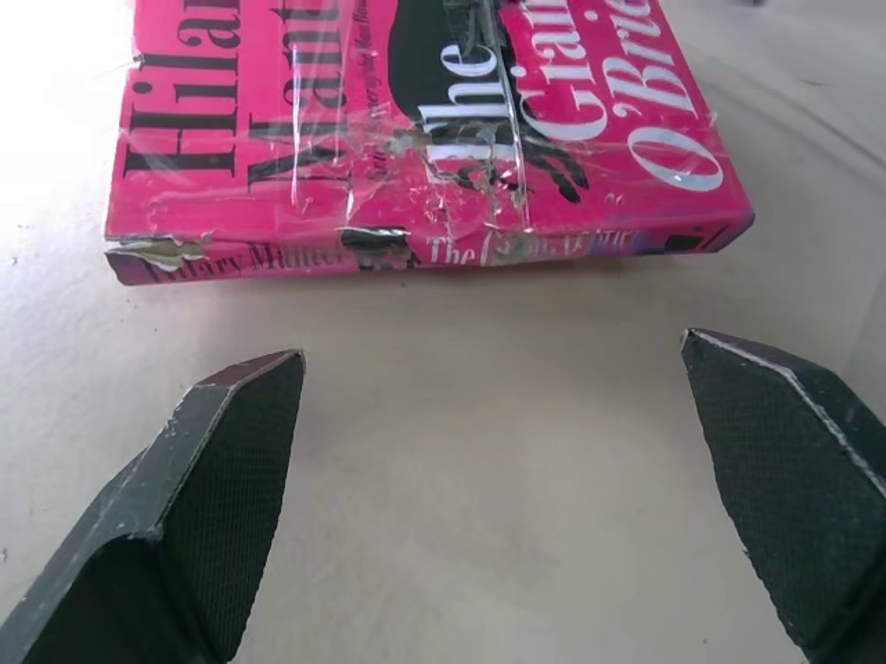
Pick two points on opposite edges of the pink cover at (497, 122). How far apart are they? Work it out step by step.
True size ≈ 18.6 cm
Opposite edges: (117, 142), (709, 112)
Apparent size = √((709 − 117)² + (142 − 112)²) = 593 px
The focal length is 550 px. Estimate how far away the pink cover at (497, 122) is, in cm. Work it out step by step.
Distance = focal length × true size / apparent size = 550 × 18.6 / 593 = 17.3 cm
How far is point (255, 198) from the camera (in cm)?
14.8
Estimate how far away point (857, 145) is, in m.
0.278
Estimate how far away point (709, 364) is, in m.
0.093
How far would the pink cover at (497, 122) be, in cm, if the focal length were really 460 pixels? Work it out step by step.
Distance = focal length × true size / apparent size = 460 × 18.6 / 593 = 14.4 cm
